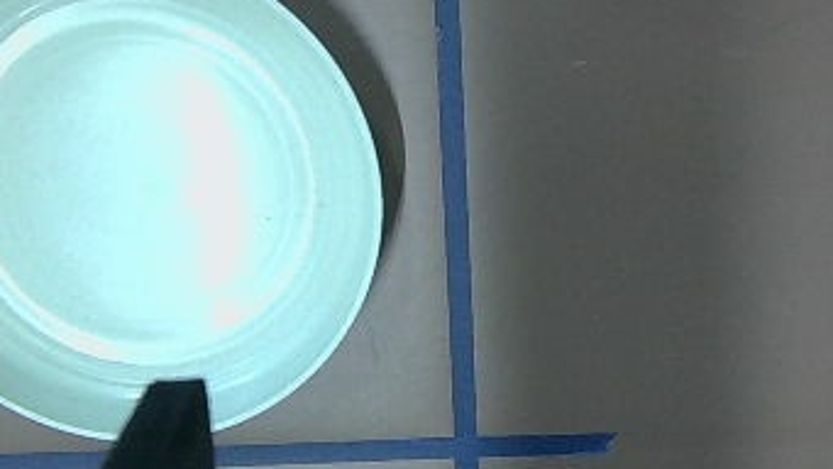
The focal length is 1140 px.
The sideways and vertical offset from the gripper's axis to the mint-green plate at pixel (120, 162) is 6.1 inches to the left and 1.3 inches down.
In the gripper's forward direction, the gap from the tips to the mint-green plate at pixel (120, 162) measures 11.4 inches.
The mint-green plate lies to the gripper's left.
